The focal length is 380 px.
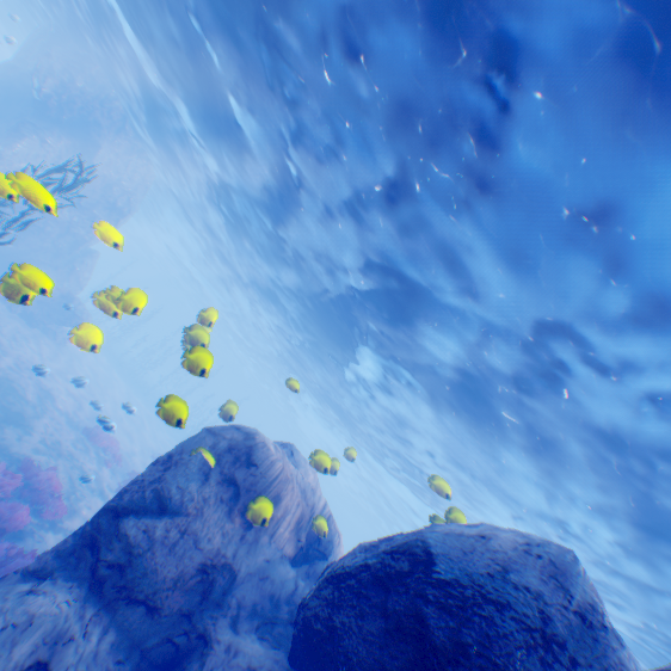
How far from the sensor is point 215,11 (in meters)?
10.8

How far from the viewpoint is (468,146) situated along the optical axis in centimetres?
742

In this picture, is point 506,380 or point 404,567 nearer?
point 404,567

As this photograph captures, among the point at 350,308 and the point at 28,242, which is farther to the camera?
the point at 28,242

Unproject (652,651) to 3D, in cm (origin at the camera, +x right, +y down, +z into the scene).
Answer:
(1243, 1236, 1534)

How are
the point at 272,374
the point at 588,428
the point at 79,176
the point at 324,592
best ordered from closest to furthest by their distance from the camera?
the point at 324,592 → the point at 588,428 → the point at 79,176 → the point at 272,374

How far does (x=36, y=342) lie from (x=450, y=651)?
88.4 feet

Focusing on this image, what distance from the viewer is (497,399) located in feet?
40.6

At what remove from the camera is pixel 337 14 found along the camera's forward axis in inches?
306

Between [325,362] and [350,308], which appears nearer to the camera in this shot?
[350,308]

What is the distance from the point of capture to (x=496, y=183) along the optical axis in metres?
7.48

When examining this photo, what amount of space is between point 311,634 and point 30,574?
484 centimetres

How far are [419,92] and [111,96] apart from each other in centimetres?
2433

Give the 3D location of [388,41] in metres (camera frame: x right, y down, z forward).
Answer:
(1.03, -5.71, 7.28)

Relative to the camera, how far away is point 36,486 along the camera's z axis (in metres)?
12.9

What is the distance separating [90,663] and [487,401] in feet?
38.1

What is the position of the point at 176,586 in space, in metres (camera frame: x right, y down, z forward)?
(-2.72, 4.29, 6.61)

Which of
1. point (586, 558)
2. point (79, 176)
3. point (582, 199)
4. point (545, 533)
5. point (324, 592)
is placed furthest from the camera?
point (545, 533)

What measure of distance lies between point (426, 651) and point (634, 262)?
6642mm

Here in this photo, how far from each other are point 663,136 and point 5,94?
3454 cm

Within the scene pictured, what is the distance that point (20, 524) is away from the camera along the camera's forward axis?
36.4 ft

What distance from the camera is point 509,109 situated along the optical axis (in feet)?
21.0

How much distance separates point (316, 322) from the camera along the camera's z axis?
2164cm
